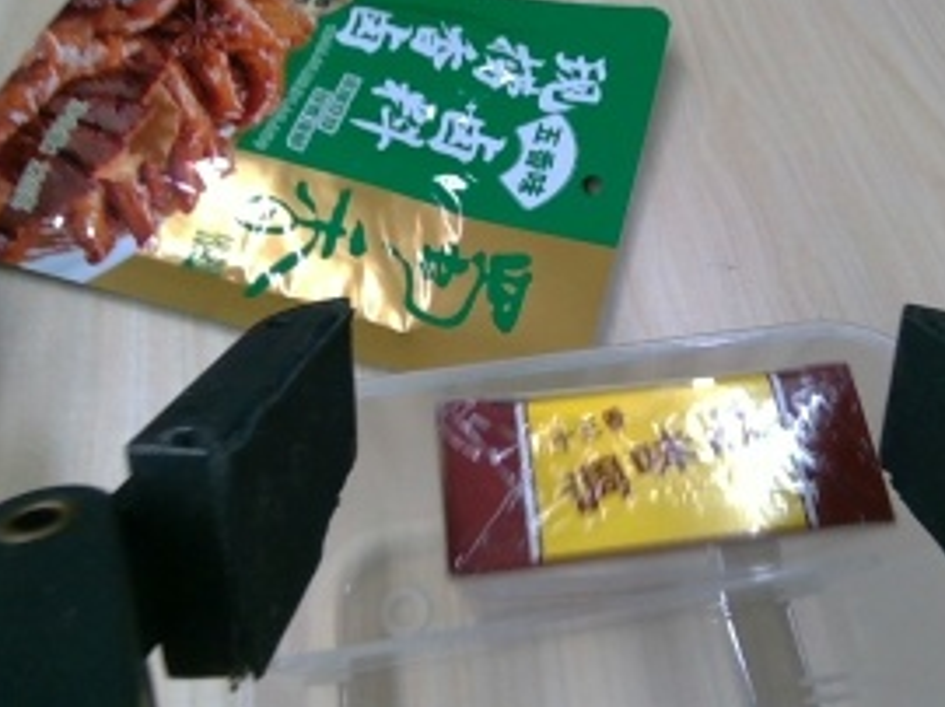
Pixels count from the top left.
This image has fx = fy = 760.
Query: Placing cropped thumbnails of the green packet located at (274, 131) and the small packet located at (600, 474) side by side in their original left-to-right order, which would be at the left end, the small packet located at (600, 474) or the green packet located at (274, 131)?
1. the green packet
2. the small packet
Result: 1
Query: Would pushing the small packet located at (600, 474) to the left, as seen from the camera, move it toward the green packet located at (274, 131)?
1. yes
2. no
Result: 1
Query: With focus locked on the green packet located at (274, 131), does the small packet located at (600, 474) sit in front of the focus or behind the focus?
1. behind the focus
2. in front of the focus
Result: 2
